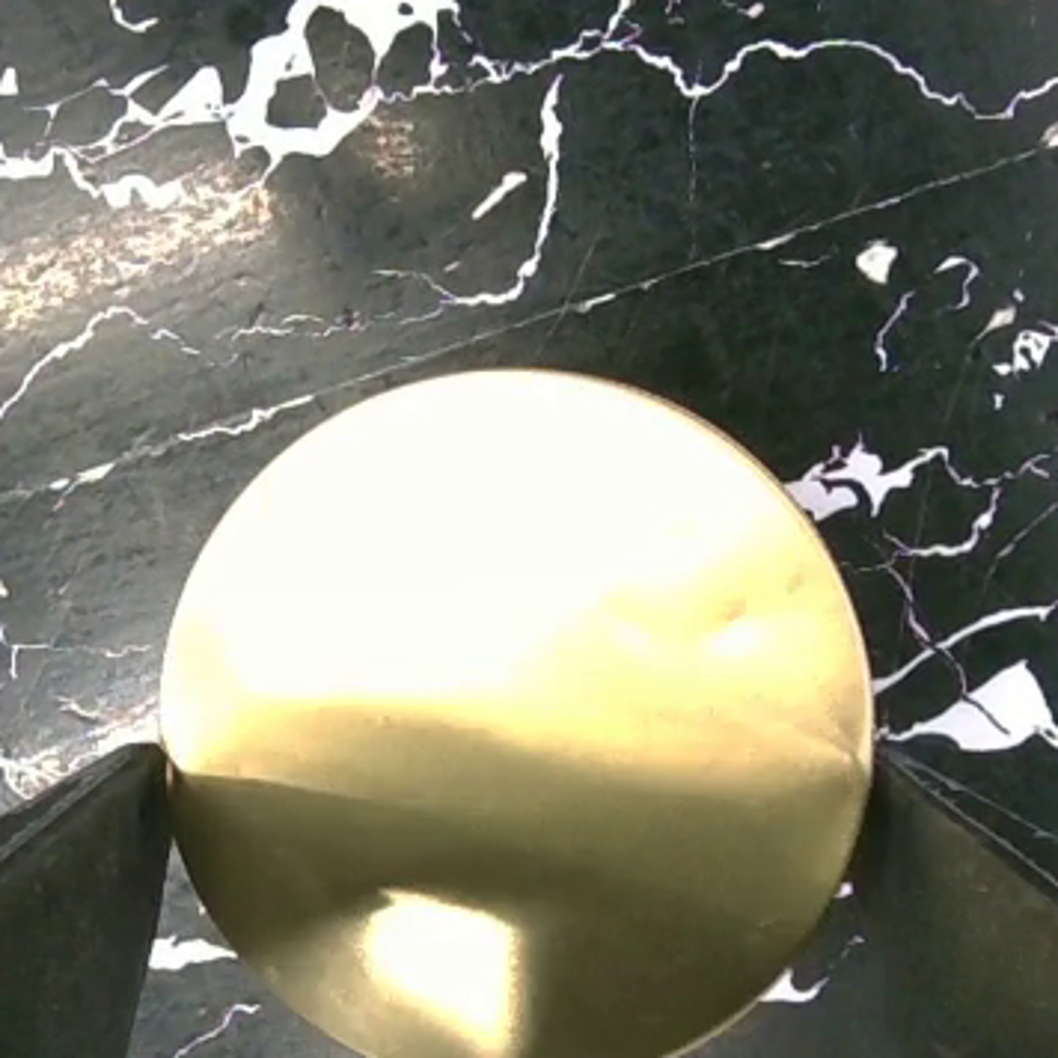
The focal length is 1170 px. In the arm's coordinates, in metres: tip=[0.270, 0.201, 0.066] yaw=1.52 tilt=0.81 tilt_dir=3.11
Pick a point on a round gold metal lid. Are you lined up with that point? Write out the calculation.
Round gold metal lid: pixel (518, 690)
Spot straight below the gripper: (506, 773)
Offset right in the picture ≈ 0.001 m
Offset up in the picture ≈ 0.013 m
Picture right, in the arm's axes = (cos(yaw), sin(yaw)) = (cos(1.52), sin(1.52)) = (0.051, 0.999)
Picture up, in the arm's axes = (-sin(yaw), cos(yaw)) = (-0.999, 0.051)
Move = offset right × picture right + offset up × picture up = 0.001 × (0.051, 0.999) + 0.013 × (-0.999, 0.051) = (-0.013, 0.002) m
New position = tip + move = (0.270, 0.201) + (-0.013, 0.002) = (0.257, 0.203) m
Distance to move = √((-0.013)² + 0.002²) = 0.013 m
Lined up (within 0.02 m)? 0.013 < 0.02, so yes
